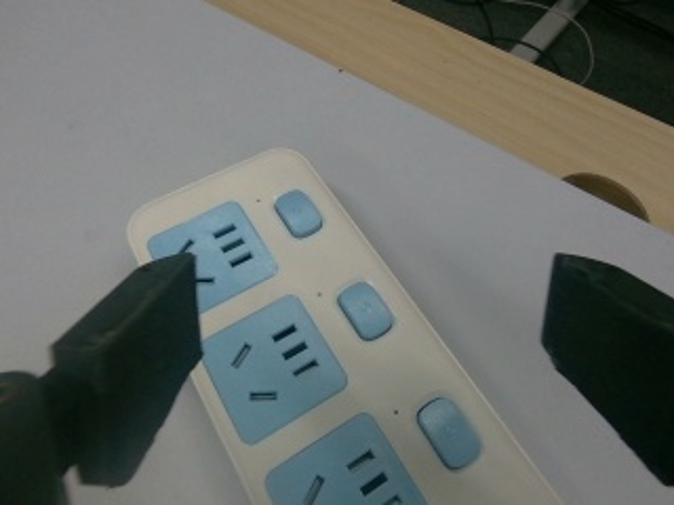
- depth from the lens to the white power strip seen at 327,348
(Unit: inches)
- 5.4 in.
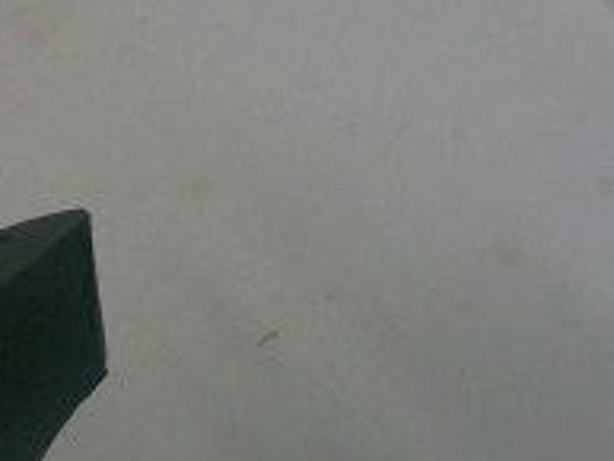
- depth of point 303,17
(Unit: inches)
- 9.4 in.
